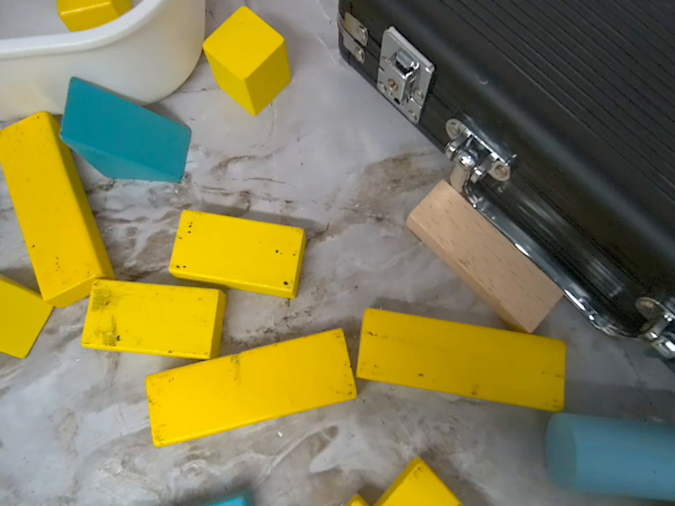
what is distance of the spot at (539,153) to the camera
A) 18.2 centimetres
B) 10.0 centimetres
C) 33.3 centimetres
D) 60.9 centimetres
A
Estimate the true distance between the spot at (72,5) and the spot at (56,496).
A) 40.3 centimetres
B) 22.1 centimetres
B
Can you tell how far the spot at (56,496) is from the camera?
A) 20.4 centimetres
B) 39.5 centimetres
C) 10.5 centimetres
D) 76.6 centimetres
A
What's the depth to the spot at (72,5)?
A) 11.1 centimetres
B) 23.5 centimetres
B
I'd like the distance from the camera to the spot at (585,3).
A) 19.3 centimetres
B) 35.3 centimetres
A
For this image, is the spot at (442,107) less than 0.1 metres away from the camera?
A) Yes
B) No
B
